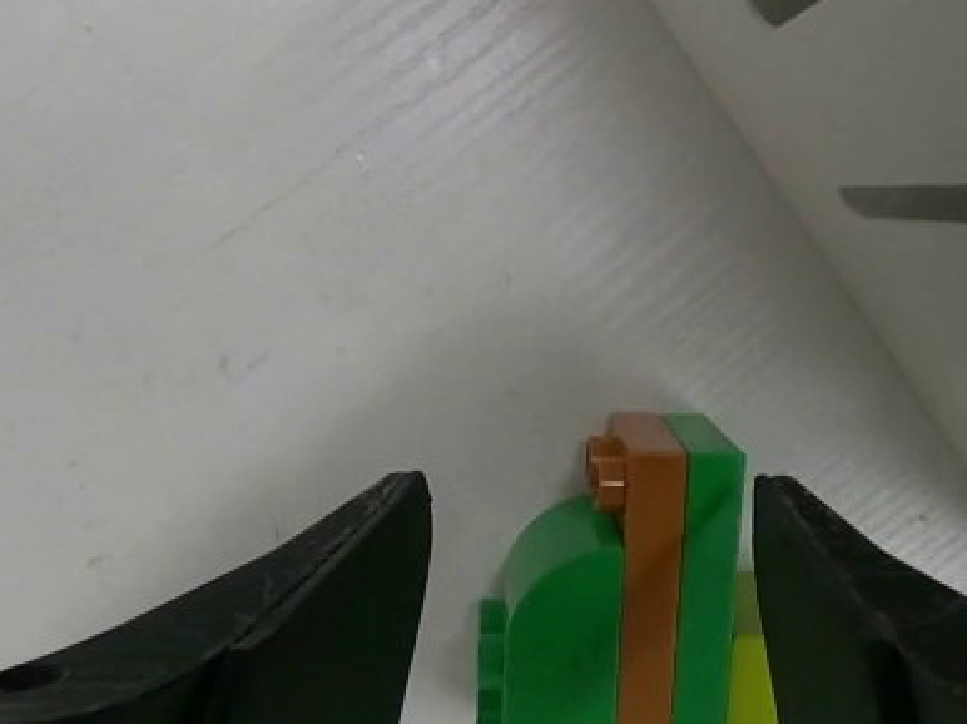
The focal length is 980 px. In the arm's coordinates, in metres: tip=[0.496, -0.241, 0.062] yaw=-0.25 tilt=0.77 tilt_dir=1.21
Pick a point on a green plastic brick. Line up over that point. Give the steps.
Green plastic brick: at (562, 567)
Going straight down, the gripper lands at: (574, 458)
Offset right in the image ≈ -0.004 m
Offset up in the image ≈ -0.014 m
Image right, in the arm's axes = (cos(yaw), sin(yaw)) = (cos(-0.25), sin(-0.25)) = (0.969, -0.247)
Image up, in the arm's axes = (-sin(yaw), cos(yaw)) = (0.247, 0.969)
Move = offset right * image right + offset up * image up = -0.004 * (0.969, -0.247) + (-0.014) * (0.247, 0.969) = (-0.007, -0.013) m
Goal = tip + move = (0.496, -0.241) + (-0.007, -0.013) = (0.489, -0.254) m
Distance to move = sqrt((-0.007)^2 + (-0.013)^2) = 0.015 m
Lined up to begin with (within 0.02 m)? 0.015 < 0.02, so yes
